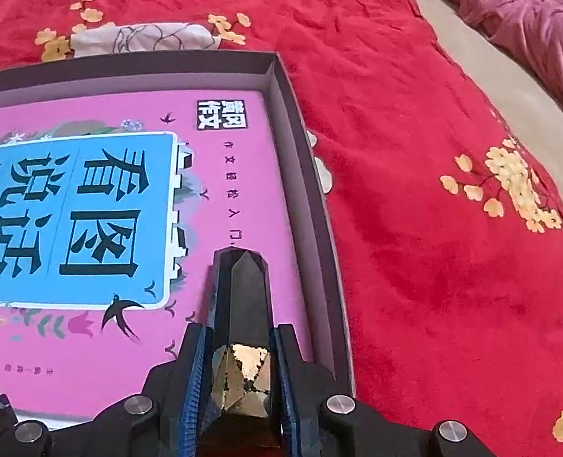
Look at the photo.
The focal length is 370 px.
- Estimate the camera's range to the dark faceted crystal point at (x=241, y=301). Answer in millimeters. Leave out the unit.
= 120
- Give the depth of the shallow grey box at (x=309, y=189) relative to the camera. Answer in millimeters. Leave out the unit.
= 170
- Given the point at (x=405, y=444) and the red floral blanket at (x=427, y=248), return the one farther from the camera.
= red floral blanket at (x=427, y=248)
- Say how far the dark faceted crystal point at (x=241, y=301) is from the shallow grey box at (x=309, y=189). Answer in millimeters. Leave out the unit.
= 71
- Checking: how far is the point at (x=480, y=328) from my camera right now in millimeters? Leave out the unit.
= 175
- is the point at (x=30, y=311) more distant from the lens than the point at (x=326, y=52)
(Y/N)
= N.
